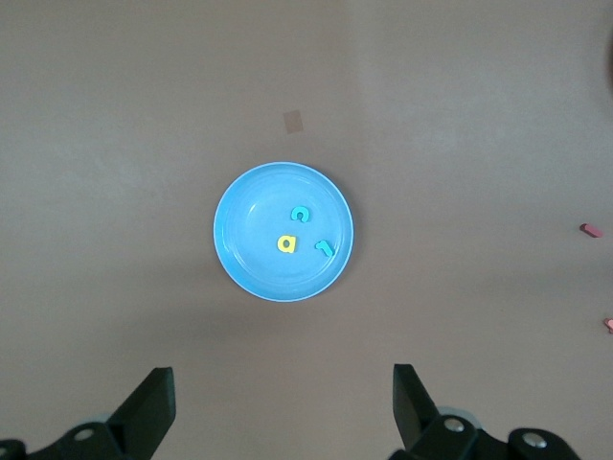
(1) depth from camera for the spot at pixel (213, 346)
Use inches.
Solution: 22.6 in
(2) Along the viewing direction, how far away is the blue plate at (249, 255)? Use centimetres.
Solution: 54.6 cm
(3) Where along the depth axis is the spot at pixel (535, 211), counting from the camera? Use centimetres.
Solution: 52.1 cm
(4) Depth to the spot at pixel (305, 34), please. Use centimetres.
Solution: 50.8 cm
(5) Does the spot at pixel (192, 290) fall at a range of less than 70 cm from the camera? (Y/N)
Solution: Y
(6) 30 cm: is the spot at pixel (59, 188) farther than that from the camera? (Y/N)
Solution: Y
